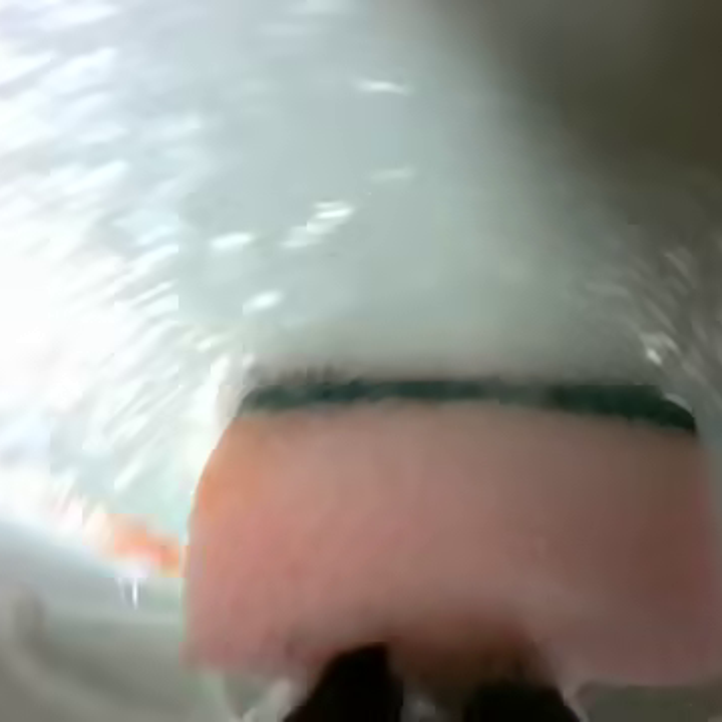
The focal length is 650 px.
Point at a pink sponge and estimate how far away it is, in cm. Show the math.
Position in the image: (456, 542)
Endpoints: (462, 659), (467, 404)
Apparent span = sqrt((467 - 462)**2 + (659 - 404)**2) = 255 px
Physical span ~ 3.0 cm
Distance from the camera = focal length * physical span / apparent span = 650 * 3.0 / 255 = 7.6 cm
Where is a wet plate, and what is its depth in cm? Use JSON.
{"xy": [197, 241], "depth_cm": 6.6}
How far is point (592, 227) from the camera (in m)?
0.071
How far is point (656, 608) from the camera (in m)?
0.081
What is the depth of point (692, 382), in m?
0.084
